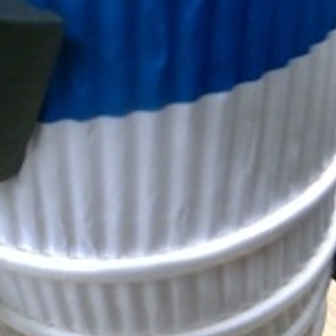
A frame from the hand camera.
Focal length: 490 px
estimated 3D distance, the spot at 64,95 to the blue cup at 186,10: 0.5 in
the spot at 127,77 camera distance: 1.8 in
the blue cup at 186,10 camera range: 1.7 in
depth reading for the spot at 289,120: 2.2 in
Euclidean distance the spot at 34,287 to the spot at 224,152: 1.2 in
